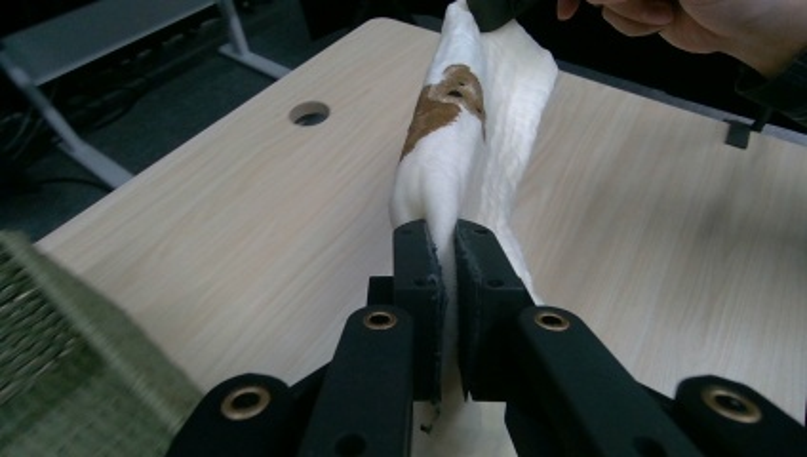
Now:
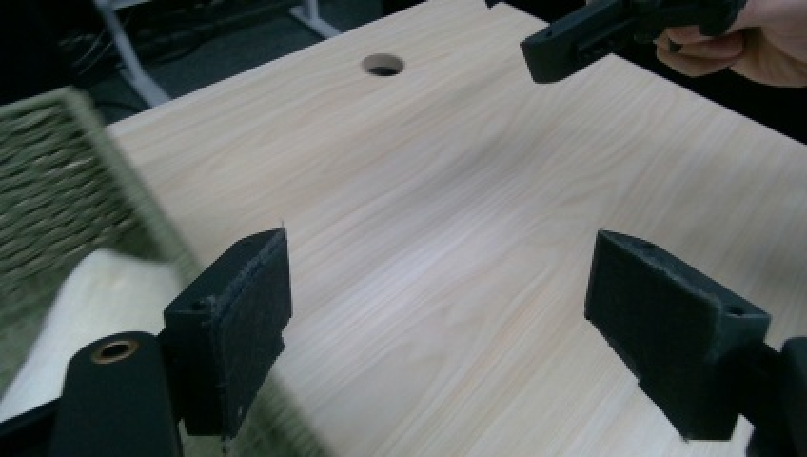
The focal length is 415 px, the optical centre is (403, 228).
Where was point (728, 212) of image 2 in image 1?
[643, 193]
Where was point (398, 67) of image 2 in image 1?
[325, 112]
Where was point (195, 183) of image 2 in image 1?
[149, 273]
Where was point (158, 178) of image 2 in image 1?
[113, 275]
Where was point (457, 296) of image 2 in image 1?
hidden
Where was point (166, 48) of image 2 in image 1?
[101, 112]
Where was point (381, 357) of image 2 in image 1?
hidden
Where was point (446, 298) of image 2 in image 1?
hidden
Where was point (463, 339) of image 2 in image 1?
hidden
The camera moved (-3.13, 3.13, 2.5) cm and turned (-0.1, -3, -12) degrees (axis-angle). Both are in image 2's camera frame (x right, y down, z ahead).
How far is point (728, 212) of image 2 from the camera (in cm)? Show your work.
Match in image 1: (643, 193)
Lens distortion: small
With the camera's turn undone = (643, 193) rotated by (0.1, 3, 12) degrees = (675, 246)
Disparity in x = 675 − 728 = -53 px
Pixels from centre = 675 − 403 = 272 px
Depth = (focal length × move right − pixels from centre × move ahead) / disparity = (415 × (-3.13) − 272 × 2.5) / (-53) = (-1298.95 − 680) / (-53) = -1978.95 / (-53) = 37.3 cm
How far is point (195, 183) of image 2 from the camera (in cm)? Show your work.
Match in image 1: (149, 273)
Lens distortion: small
With the camera's turn undone = (149, 273) rotated by (0.1, 3, 12) degrees = (174, 221)
Disparity in y = 221 − 183 = 38 px
Pixels from centre = 221 − 228 = -7 px
Depth = (focal length × move down − pixels from centre × move ahead) / disparity = (415 × 3.13 − (-7) × 2.5) / 38 = (1298.95 − (-17.5)) / 38 = 1316.45 / 38 = 34.6 cm
